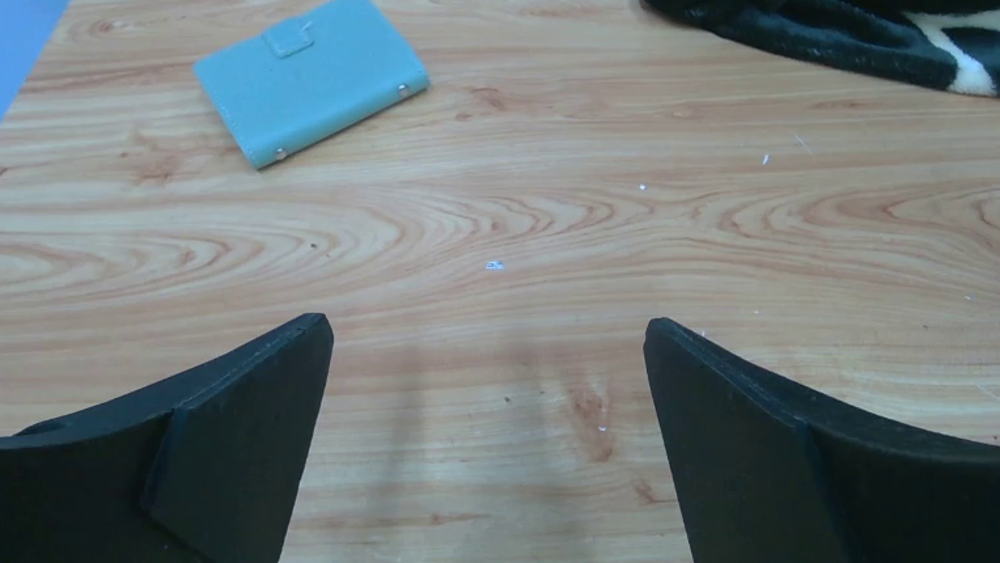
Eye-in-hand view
The photo places the table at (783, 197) at a depth of 10.4 inches.
Width-wise, the card holder comes in at 4.1 inches.
The distance of the table from the card holder at (310, 77) is about 9.6 inches.
